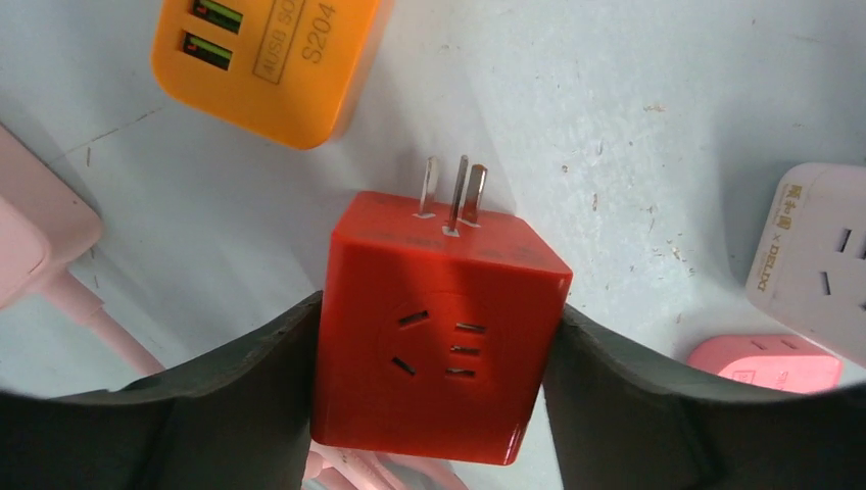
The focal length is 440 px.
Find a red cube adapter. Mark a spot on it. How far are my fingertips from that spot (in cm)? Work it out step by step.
Where the fingertips would meet: at (431, 302), depth ≈ 14.9 cm
Red cube adapter: at (446, 285), depth ≈ 10.4 cm
Forward = object depth − fingertip depth = 10.4 − 14.9 = -4.5 cm
Right of the fingertips ≈ 0.4 cm
Down from the fingertips ≈ -1.0 cm
Distance = √(forward² + right² + down²) = √((-4.5)² + 0.4² + (-1.0)²) = 4.6 cm
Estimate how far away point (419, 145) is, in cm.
15.1
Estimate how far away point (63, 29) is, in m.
0.135
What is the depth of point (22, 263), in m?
0.128
